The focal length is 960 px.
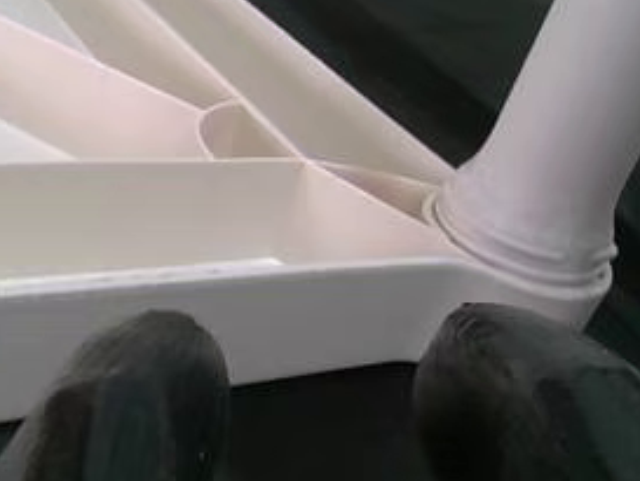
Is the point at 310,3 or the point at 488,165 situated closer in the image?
the point at 488,165

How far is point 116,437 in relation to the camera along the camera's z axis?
6.8 cm

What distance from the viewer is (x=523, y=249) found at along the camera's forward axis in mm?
243

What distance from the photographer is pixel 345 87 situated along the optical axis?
318 millimetres

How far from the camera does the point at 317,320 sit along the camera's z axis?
22.0cm

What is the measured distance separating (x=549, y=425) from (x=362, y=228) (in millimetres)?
186

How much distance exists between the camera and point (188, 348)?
0.091 metres

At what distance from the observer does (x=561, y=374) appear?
75 millimetres

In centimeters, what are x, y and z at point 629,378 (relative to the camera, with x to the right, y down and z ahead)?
(2.4, 1.1, 7.5)

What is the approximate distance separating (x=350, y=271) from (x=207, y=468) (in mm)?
125

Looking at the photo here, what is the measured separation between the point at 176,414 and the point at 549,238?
0.178m

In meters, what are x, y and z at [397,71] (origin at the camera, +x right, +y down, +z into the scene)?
(0.033, -0.073, 0.425)

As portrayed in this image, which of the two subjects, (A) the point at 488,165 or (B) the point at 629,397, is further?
(A) the point at 488,165

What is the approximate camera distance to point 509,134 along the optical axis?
245 mm

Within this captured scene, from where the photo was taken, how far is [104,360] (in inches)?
3.17

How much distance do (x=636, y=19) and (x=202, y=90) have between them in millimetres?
135

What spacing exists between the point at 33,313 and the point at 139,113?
0.113 metres

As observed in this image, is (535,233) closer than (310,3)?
Yes

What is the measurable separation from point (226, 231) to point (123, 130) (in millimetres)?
49

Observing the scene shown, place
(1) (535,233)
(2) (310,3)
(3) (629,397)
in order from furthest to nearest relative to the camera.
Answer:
(2) (310,3), (1) (535,233), (3) (629,397)

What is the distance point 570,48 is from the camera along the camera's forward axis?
0.233 m

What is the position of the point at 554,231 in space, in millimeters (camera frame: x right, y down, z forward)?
(58, -2, 245)

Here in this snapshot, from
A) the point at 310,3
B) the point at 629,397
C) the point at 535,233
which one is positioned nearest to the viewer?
the point at 629,397
